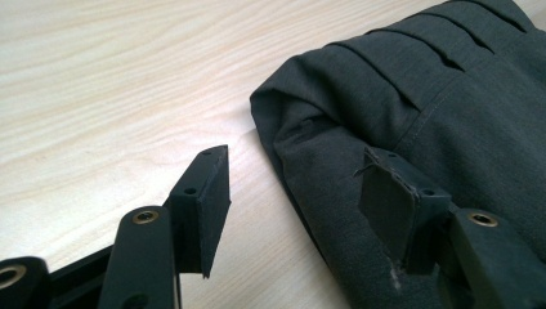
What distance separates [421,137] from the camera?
163 mm

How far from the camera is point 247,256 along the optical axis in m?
0.150

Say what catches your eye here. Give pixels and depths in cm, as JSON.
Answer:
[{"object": "cloth", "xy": [411, 110], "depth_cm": 16.8}]

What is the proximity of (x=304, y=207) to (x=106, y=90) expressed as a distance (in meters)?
0.162

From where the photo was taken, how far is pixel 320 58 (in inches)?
7.16

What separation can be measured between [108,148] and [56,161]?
2.9 cm

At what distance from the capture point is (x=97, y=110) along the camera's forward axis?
0.189 metres

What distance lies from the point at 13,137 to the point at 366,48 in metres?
0.228

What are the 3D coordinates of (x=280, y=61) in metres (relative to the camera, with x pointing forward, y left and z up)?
(0.245, -0.006, 0.082)

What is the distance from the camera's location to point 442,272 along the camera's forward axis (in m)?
0.069

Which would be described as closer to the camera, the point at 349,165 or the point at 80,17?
the point at 349,165

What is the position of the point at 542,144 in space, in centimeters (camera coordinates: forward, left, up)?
(16.2, -15.7, 0.6)

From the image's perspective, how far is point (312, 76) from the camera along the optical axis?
0.185 metres

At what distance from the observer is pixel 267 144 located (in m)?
0.188

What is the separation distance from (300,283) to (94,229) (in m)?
0.113

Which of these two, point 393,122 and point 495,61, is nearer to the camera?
point 393,122

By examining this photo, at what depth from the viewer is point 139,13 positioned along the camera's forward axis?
0.836ft

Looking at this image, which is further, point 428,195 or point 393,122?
point 393,122
